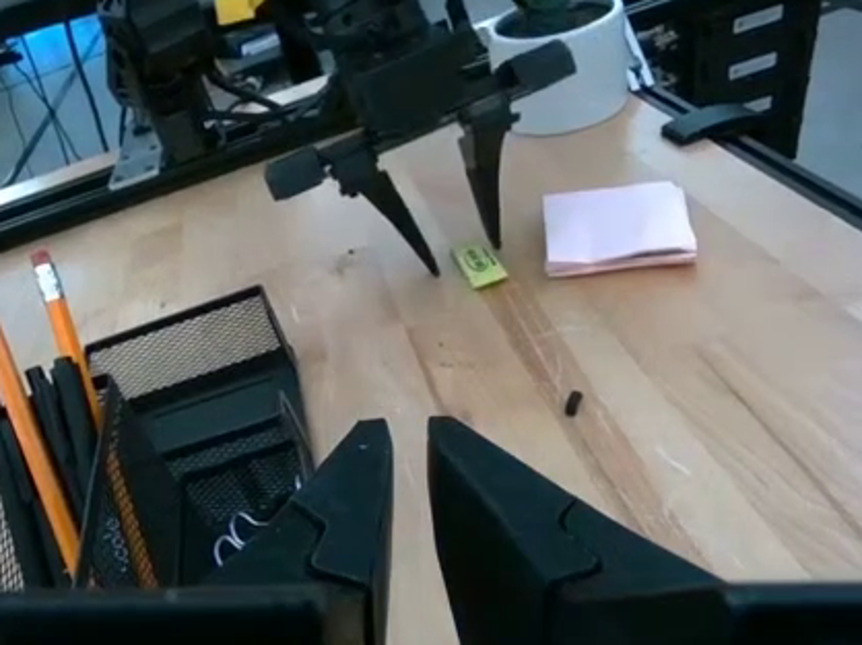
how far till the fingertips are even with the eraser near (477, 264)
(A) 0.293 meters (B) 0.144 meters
A
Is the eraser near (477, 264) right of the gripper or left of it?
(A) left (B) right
B
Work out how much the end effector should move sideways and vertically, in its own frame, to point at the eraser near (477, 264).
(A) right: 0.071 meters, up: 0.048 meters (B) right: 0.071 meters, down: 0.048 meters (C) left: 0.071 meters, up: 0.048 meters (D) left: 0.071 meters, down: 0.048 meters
B
